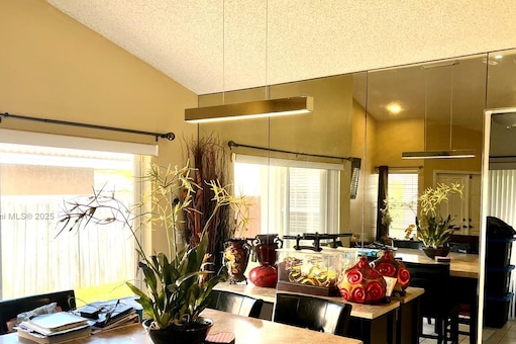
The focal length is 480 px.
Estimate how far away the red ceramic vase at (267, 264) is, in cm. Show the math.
Edge pixels: (268, 234), (261, 287)
True size ~ 39.8 cm
Size in the image = sqrt((268 - 261)**2 + (287 - 234)**2) = 53 px
Distance from the camera = focal length * true size / size in the image = 480 * 39.8 / 53 = 360.5 cm
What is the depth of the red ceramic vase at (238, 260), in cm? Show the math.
Edge pixels: (239, 238), (233, 283)
True size ~ 33.5 cm
Size in the image = sqrt((239 - 233)**2 + (283 - 238)**2) = 45 px
Distance from the camera = focal length * true size / size in the image = 480 * 33.5 / 45 = 357.3 cm
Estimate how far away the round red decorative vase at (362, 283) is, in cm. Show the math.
Edge pixels: (337, 283), (386, 283)
True size ~ 29.4 cm
Size in the image = 386 - 337 = 49 px
Distance from the camera = focal length * true size / size in the image = 480 * 29.4 / 49 = 288.0 cm
